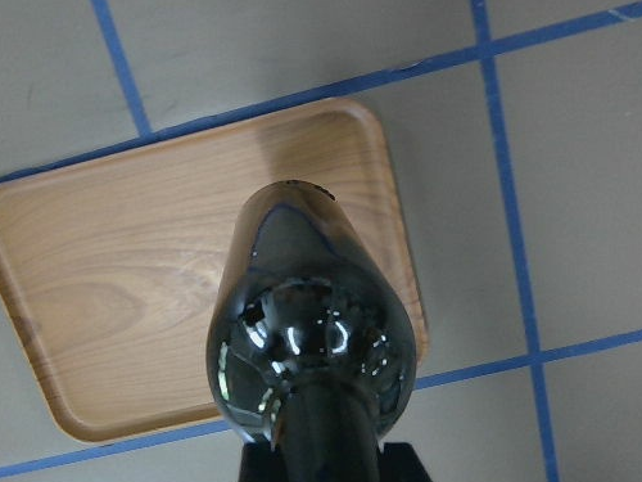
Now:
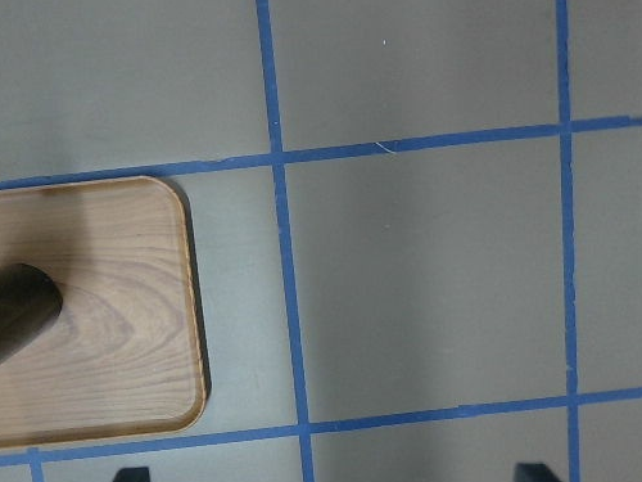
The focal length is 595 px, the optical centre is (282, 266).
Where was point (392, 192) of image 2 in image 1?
[631, 68]
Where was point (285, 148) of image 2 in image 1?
[494, 35]
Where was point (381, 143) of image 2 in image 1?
[616, 9]
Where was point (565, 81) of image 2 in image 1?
out of view
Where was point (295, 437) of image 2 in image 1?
[527, 367]
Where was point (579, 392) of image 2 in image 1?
out of view
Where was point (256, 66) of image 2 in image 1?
out of view
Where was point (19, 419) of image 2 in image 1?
hidden
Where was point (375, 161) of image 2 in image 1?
[609, 32]
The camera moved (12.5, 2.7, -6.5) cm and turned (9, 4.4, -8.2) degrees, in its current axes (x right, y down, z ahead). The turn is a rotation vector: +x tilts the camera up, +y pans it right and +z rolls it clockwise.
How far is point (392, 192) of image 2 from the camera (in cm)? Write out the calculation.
Same point in image 1: (631, 68)
Lens distortion: small
With the camera's turn undone = (631, 68) rotated by (-9, -4.4, 8.2) degrees = (579, 217)
Disparity in x = 579 − 392 = 187 px
Pixels from centre = 579 − 282 = 297 px
Depth = (focal length × move right − pixels from centre × move ahead) ÷ disparity = (595 × 12.5 − 297 × (-6.5)) ÷ 187 = (7437.5 − (-1930.5)) ÷ 187 = 9368 ÷ 187 = 50.1 cm
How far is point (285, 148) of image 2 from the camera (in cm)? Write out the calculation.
Same point in image 1: (494, 35)
Lens distortion: small
With the camera's turn undone = (494, 35) rotated by (-9, -4.4, 8.2) degrees = (458, 168)
Disparity in x = 458 − 285 = 173 px
Pixels from centre = 458 − 282 = 176 px
Depth = (focal length × move right − pixels from centre × move ahead) ÷ disparity = (595 × 12.5 − 176 × (-6.5)) ÷ 173 = (7437.5 − (-1144)) ÷ 173 = 8581.5 ÷ 173 = 49.6 cm
